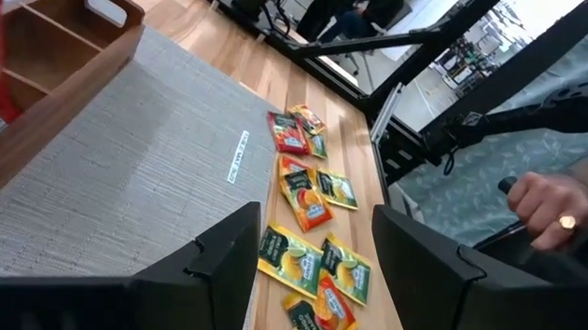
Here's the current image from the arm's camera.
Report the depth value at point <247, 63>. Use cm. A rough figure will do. Roughly 55 cm from the viewpoint.
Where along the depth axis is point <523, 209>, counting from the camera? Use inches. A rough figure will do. About 16 in from the camera.
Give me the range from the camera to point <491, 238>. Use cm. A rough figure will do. 217 cm.
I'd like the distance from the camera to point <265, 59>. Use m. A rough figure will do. Approximately 0.60 m.
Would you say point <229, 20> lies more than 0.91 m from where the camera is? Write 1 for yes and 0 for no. 0
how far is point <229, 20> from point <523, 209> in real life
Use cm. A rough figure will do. Roughly 60 cm in a straight line.
